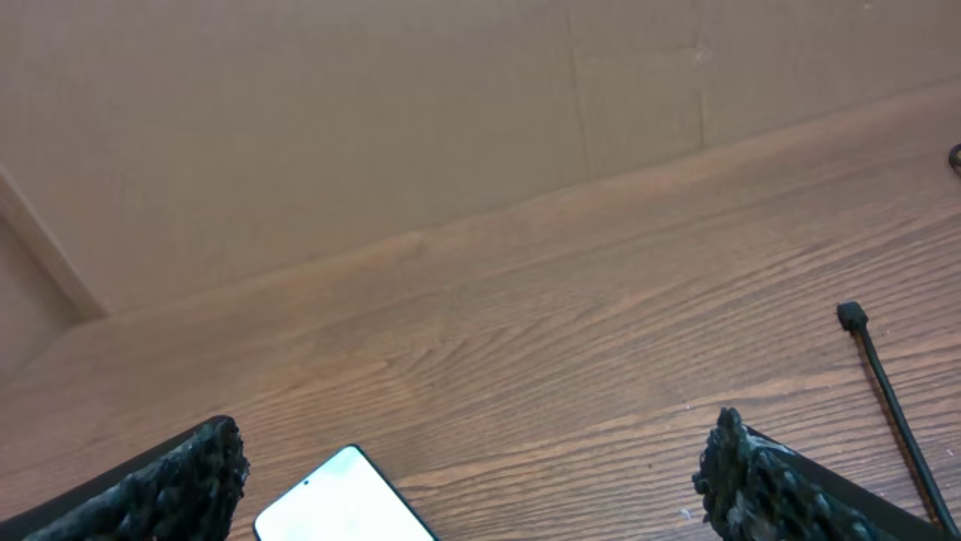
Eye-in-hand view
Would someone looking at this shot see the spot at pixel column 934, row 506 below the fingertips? yes
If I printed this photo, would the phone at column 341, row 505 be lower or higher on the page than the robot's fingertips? lower
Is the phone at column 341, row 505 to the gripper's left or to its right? left
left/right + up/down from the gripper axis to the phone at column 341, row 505 8.1 cm to the left / 17.3 cm down
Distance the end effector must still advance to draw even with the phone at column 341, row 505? about 12.2 cm
